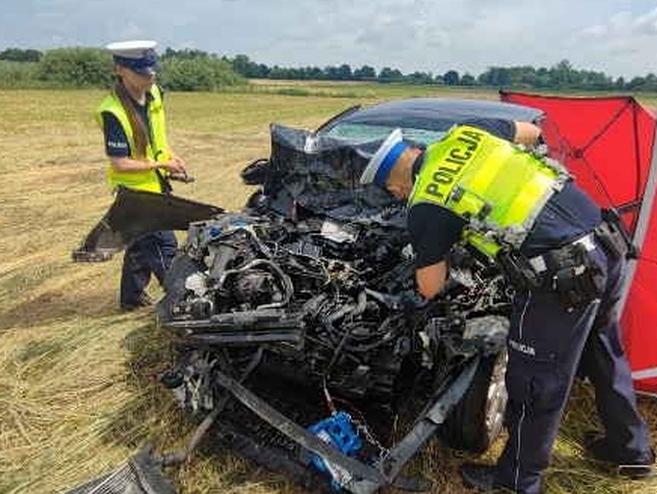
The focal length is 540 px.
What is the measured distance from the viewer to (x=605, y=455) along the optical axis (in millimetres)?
2579

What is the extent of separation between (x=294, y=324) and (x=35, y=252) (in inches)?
183

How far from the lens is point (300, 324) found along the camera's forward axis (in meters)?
2.35

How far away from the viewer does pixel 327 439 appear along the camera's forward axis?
2.42 metres

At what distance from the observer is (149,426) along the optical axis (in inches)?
122

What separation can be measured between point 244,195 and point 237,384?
595cm

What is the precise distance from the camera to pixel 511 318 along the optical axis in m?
2.20

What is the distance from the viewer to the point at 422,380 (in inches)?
105

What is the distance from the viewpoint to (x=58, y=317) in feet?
14.7

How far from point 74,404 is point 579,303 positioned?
2.86 metres

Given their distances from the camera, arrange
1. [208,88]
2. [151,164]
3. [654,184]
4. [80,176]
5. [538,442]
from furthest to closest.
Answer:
[208,88] → [80,176] → [151,164] → [654,184] → [538,442]

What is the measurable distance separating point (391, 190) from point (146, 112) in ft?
8.21

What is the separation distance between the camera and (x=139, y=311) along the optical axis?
4.39m

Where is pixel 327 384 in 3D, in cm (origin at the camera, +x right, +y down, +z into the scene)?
(0, 63, 253)

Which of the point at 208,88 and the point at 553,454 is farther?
the point at 208,88

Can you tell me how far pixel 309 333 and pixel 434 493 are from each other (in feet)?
3.09

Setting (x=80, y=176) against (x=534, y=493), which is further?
(x=80, y=176)

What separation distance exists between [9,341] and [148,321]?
91 cm

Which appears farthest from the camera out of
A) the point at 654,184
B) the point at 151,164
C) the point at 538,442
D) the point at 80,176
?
the point at 80,176

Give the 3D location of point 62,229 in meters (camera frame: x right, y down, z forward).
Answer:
(-3.08, -0.22, 6.74)

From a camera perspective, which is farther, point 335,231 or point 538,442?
point 335,231

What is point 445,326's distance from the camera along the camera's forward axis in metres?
2.42

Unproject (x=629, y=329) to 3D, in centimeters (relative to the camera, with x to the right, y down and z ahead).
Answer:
(168, 46, 289)
